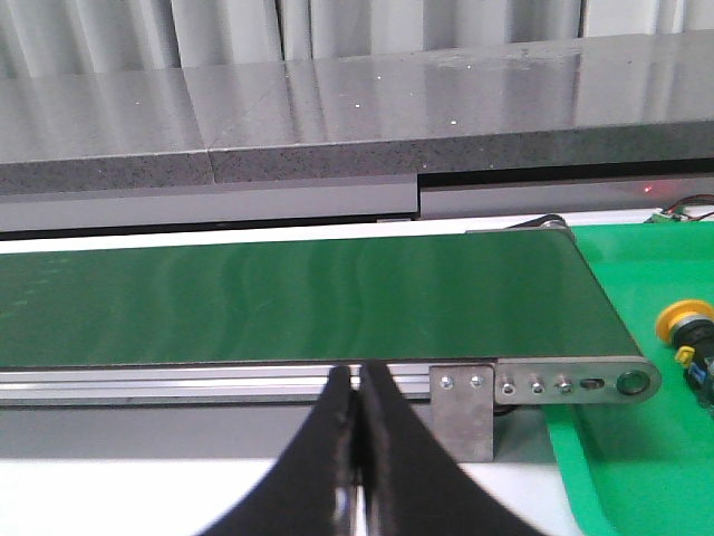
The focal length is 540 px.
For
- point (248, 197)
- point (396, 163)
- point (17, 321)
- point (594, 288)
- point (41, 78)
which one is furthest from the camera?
point (41, 78)

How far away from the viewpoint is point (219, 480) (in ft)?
1.049

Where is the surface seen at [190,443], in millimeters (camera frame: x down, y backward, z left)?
(118, -347, 108)

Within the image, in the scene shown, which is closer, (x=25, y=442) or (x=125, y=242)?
(x=25, y=442)

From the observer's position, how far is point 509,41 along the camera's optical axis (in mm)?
1034

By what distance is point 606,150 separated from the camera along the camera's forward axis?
1.762 ft

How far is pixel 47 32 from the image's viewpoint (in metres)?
1.137

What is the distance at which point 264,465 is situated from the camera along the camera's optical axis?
12.83 inches

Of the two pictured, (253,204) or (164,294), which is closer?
(164,294)

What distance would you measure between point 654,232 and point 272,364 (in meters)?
0.350

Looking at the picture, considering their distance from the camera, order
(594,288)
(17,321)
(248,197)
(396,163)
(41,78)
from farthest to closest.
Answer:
(41,78) > (248,197) > (396,163) > (17,321) > (594,288)

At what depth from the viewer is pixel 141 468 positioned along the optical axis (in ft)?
1.090

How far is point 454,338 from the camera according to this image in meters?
0.300

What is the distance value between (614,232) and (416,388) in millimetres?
274

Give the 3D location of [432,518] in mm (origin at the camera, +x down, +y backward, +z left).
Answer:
(30, -64, -8)

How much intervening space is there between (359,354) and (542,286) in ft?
0.411

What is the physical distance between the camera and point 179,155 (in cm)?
57.5

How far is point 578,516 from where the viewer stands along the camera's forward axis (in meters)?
0.241

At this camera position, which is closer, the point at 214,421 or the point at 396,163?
the point at 214,421

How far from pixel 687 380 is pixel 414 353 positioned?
18.2 centimetres

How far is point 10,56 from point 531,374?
131.2cm

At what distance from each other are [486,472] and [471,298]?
9.9 cm

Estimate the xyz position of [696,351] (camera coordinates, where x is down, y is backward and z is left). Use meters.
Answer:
(0.057, -0.333, -0.202)
